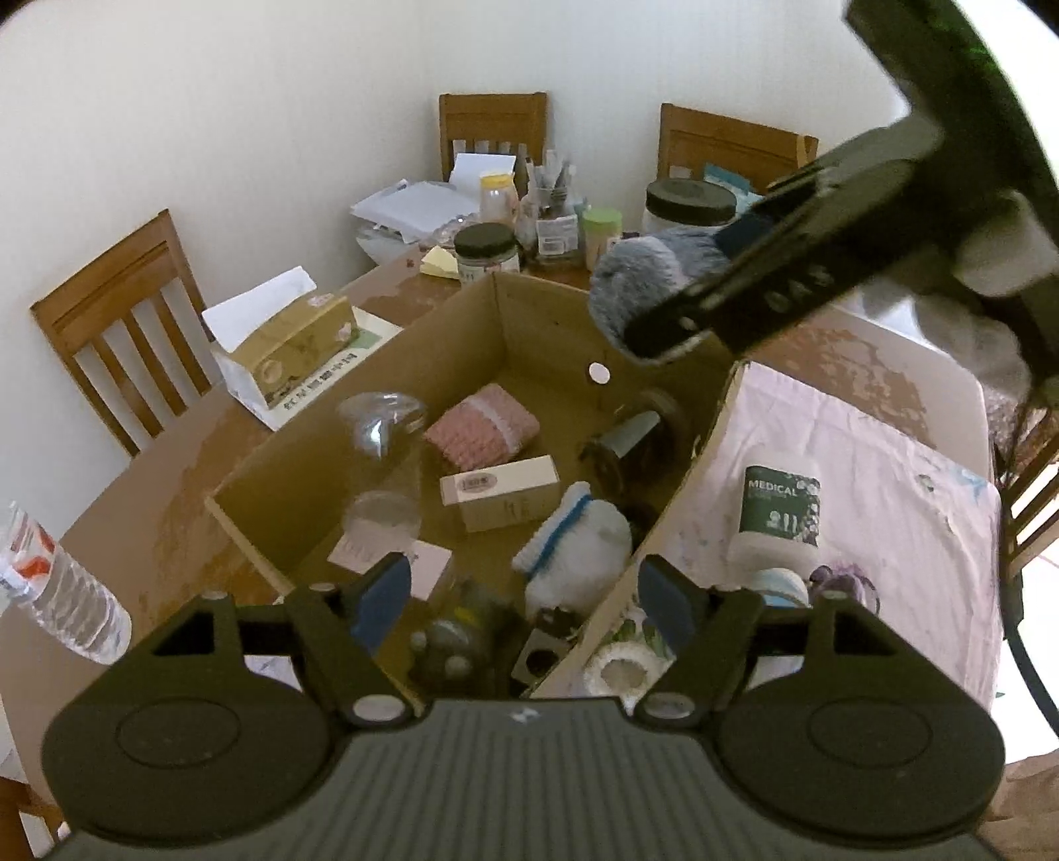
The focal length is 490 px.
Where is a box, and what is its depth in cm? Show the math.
Position in the image: (520, 491)
Opposite edges: (449, 506), (559, 484)
Span in pixels = sqrt((559 - 449)^2 + (506 - 484)^2) = 112 px
Real span: about 7.4 cm
Distance = focal length * real span / span in pixels = 490 * 7.4 / 112 = 32.4 cm
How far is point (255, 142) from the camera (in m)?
0.900
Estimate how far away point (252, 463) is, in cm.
27.1
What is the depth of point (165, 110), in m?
0.668
